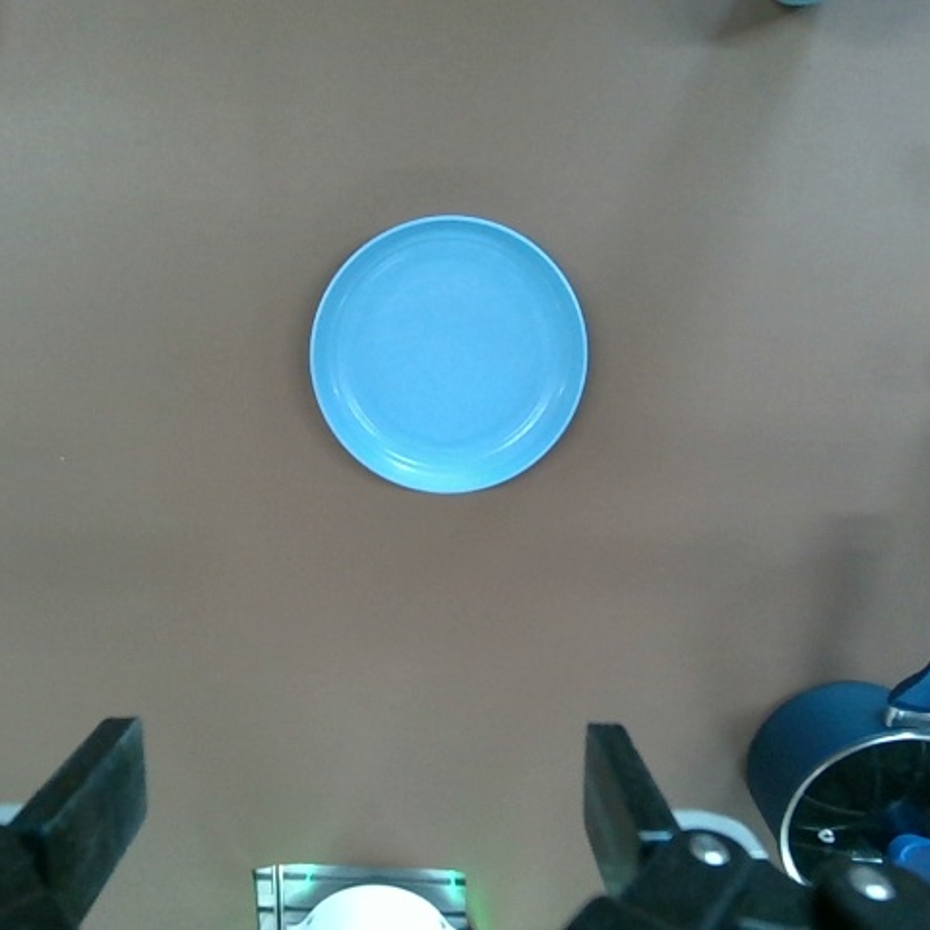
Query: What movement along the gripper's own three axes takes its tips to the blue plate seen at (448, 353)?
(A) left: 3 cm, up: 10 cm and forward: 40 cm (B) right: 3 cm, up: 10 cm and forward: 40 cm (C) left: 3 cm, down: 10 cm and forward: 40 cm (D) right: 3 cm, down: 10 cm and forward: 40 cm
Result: (B)
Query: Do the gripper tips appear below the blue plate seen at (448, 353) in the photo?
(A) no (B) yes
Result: (B)
